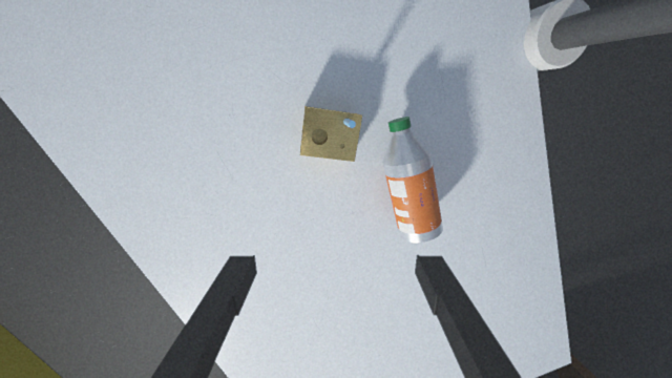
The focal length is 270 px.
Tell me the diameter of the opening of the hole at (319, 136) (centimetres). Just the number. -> 2
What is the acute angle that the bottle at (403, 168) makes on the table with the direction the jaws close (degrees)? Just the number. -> 74
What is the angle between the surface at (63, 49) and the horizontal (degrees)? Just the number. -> 0
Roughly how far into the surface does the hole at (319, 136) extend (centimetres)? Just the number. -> 2
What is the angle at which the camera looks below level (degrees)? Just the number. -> 70
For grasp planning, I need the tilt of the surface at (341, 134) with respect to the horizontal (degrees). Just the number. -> 0
